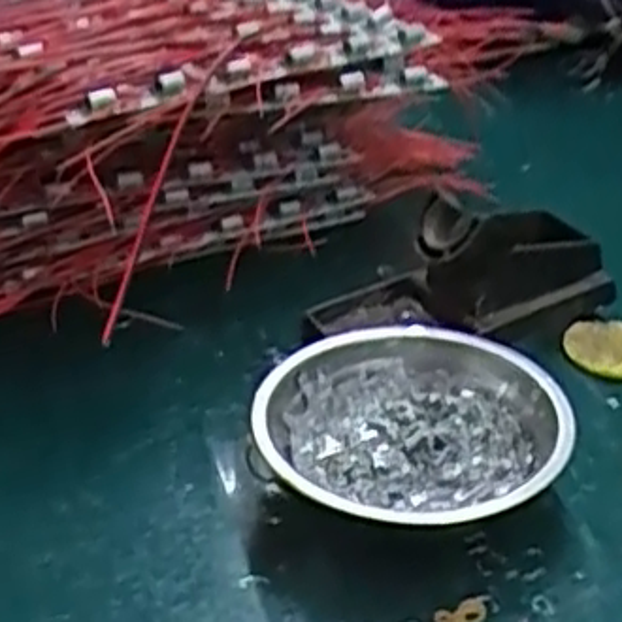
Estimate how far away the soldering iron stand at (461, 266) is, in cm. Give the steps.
Endpoints: (320, 303), (608, 305)
True size ≈ 14.8 cm
Apparent size = √((608 - 320)² + (305 - 303)²) = 288 px
Focal length ≈ 1070 px
Distance from the camera = focal length · true size / apparent size = 1070 · 14.8 / 288 = 55.0 cm
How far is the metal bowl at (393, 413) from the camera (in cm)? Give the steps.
Endpoints: (249, 425), (576, 425)
True size ≈ 13.9 cm
Apparent size = 576 - 249 = 327 px
Distance from the camera = focal length · true size / apparent size = 1070 · 13.9 / 327 = 45.5 cm
